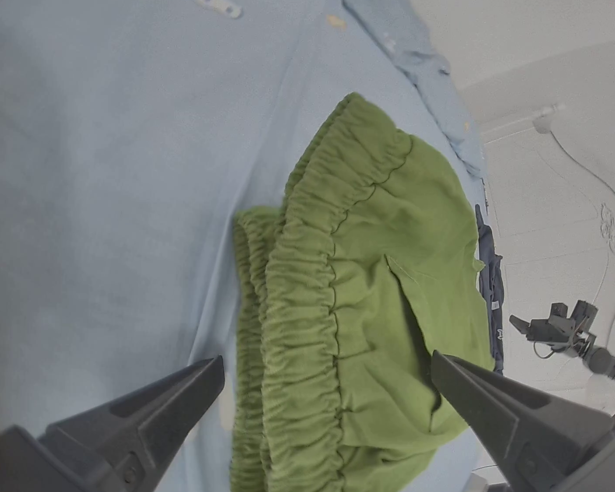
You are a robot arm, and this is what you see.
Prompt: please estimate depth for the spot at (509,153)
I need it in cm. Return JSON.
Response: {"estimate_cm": 85}

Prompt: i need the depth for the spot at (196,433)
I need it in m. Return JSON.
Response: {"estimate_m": 0.07}

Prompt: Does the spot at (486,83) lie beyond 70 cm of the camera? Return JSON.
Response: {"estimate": true}

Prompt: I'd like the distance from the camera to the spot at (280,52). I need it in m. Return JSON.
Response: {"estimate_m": 0.15}

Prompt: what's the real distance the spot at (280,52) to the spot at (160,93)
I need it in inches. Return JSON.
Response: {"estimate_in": 4}

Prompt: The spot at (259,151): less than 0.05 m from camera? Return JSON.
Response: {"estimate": false}

